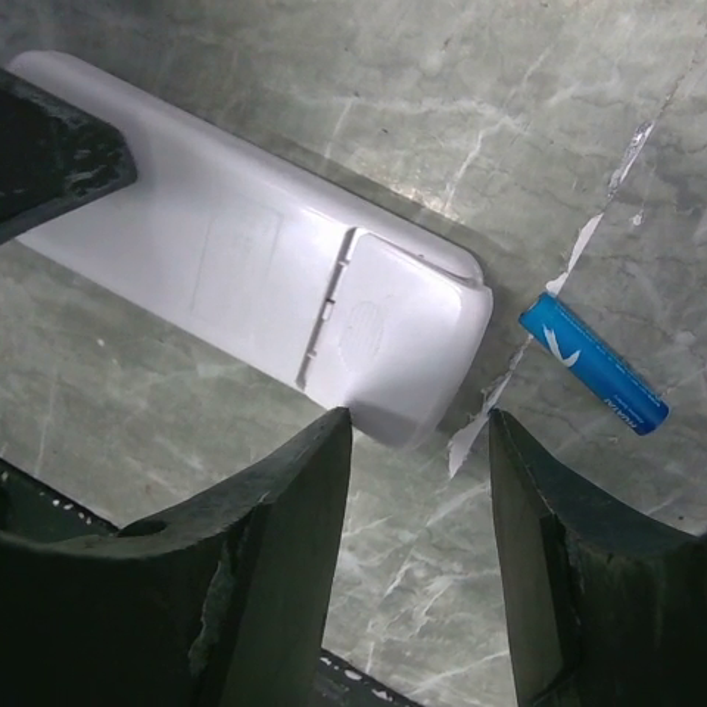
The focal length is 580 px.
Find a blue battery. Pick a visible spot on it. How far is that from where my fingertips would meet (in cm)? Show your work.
Where the fingertips would meet: pixel (417, 422), depth ≈ 14.9 cm
Blue battery: pixel (550, 323), depth ≈ 13.8 cm
Forward = object depth - fingertip depth = 13.8 - 14.9 = -1.1 cm
Right of the fingertips ≈ 3.2 cm
Down from the fingertips ≈ -2.5 cm
Straight-line distance = √(forward² + right² + down²) = √((-1.1)² + 3.2² + (-2.5)²) = 4.2 cm
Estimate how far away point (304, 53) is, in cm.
14.0
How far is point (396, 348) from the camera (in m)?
0.140
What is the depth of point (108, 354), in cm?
19.6
